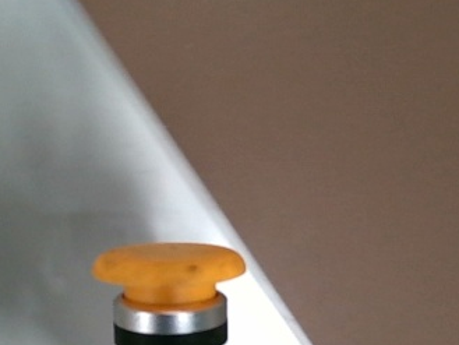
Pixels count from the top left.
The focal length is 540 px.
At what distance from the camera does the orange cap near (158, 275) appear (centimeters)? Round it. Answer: 13 cm
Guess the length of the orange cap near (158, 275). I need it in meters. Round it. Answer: 0.04 m
